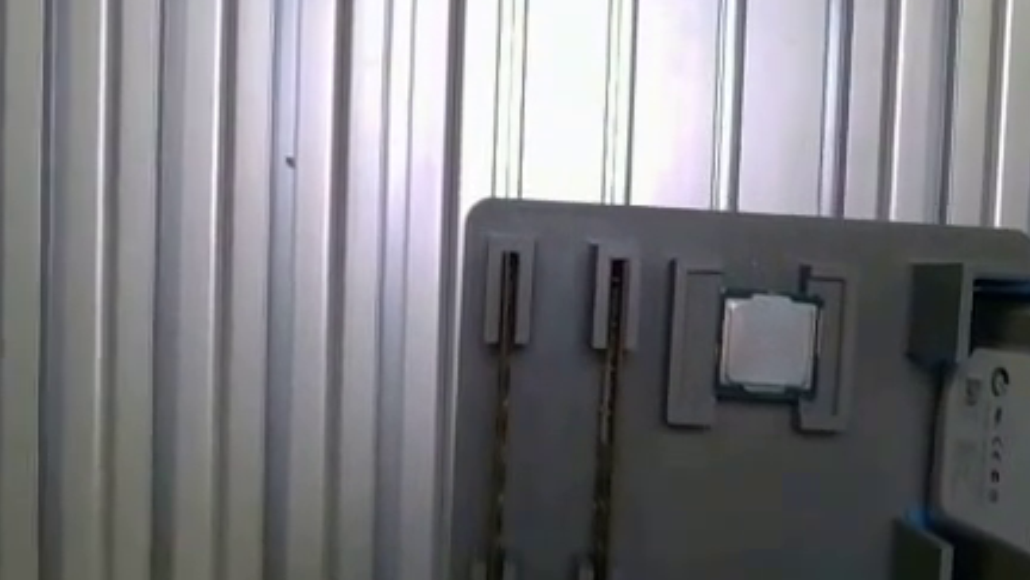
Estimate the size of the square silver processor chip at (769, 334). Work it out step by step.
Physical span ≈ 3.5 cm
Edge pixels: (764, 397), (773, 295)
Span in pixels = √((773 − 764)² + (397 − 295)²) = 102 px
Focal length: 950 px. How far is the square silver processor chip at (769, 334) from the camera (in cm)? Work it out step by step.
Depth = focal length × physical span / span in pixels = 950 × 3.5 / 102 = 32.6 cm
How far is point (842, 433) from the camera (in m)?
0.337
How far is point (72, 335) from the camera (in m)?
0.331
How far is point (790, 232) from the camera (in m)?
0.332
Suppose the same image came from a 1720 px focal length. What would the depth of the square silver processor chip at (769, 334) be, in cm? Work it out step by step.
Depth = focal length × physical span / span in pixels = 1720 × 3.5 / 102 = 59.0 cm
